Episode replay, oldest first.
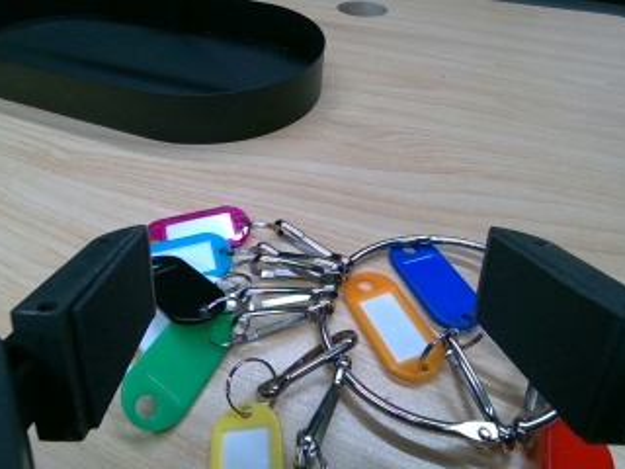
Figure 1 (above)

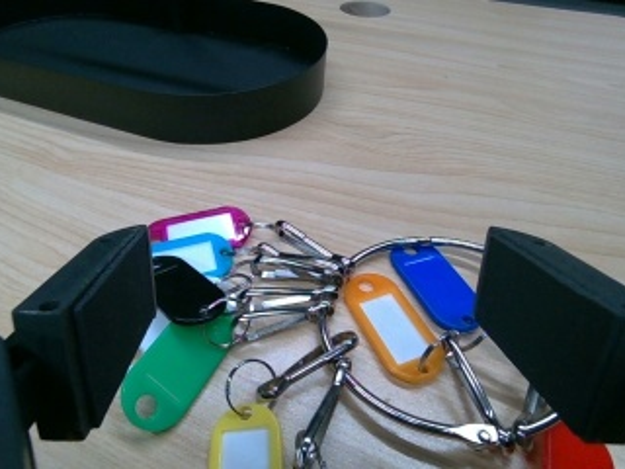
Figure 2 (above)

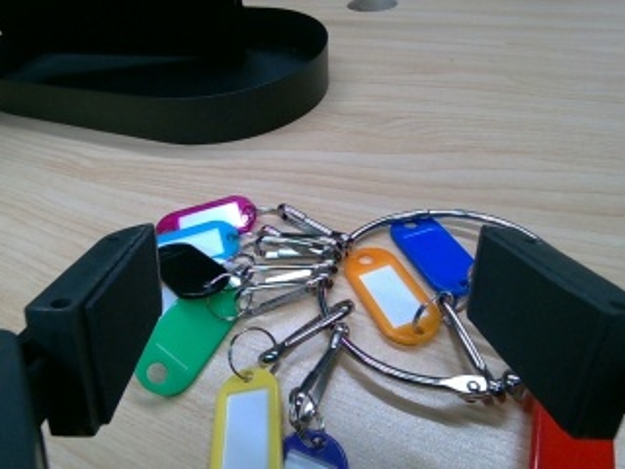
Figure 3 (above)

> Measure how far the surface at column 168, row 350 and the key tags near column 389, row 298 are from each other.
Approximately 0.08m.
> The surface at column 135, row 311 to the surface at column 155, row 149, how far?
The distance is about 0.19m.
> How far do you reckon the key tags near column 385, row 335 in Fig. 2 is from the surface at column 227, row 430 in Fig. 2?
Somewhere around 0.06m.
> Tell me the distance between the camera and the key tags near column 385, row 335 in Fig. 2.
Maybe 0.15m.
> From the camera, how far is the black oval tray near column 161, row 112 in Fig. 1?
Around 0.22m.
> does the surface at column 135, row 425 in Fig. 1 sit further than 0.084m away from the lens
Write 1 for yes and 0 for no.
1
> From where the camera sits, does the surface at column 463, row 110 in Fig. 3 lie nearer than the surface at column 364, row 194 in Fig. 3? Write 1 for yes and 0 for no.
0
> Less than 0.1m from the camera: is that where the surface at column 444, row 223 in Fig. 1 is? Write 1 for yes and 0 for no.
0
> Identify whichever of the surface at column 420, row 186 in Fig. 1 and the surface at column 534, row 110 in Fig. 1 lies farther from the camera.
The surface at column 534, row 110 in Fig. 1 is farther.
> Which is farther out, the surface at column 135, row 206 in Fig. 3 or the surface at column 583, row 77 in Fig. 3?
the surface at column 583, row 77 in Fig. 3
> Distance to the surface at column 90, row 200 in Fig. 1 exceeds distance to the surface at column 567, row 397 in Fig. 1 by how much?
The surface at column 90, row 200 in Fig. 1 is farther by 0.12m.
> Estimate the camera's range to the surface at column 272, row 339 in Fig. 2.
0.15m or so.
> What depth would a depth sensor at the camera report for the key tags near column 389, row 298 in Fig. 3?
Maybe 0.16m.
